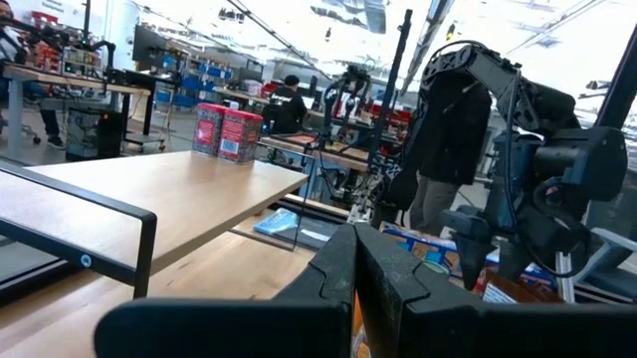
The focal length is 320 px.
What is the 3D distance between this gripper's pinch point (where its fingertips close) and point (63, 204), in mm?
253

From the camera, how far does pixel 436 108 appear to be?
2.148 ft

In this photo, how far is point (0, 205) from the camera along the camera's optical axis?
0.735 ft

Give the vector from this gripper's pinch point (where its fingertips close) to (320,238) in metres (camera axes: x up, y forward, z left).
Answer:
(-0.100, 0.572, 0.009)

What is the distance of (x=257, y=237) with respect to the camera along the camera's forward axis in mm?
620

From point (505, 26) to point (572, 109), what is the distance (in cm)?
429.4

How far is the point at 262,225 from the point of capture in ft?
2.196

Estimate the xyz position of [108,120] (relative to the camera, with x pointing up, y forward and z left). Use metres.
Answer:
(0.635, 3.333, 2.209)

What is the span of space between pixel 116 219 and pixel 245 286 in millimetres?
246

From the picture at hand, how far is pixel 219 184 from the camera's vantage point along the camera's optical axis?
0.397 meters

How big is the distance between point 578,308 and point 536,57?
4770mm

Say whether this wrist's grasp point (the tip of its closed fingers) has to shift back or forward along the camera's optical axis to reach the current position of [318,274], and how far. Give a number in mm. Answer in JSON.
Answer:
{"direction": "back", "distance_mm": 41}

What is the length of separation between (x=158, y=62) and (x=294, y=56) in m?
1.700

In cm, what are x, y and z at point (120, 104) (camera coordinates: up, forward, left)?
(88.1, 366.7, 229.2)

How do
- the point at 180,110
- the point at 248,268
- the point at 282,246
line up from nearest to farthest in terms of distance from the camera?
1. the point at 248,268
2. the point at 282,246
3. the point at 180,110

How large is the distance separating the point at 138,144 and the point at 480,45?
3863 millimetres

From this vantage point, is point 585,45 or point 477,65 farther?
point 585,45

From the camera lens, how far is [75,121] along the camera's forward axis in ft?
10.502

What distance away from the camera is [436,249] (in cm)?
66.4

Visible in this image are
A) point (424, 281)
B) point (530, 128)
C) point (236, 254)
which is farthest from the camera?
point (236, 254)

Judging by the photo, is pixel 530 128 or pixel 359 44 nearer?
pixel 530 128

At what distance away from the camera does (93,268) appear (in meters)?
0.196

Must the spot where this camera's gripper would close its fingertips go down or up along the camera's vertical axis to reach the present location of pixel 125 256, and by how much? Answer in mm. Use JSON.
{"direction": "down", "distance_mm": 28}

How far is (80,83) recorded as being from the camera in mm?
2754

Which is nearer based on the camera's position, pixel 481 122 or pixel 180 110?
pixel 481 122

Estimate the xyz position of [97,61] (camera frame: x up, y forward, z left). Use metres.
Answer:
(1.194, 3.156, 2.215)

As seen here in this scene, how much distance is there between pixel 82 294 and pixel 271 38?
4.497 metres
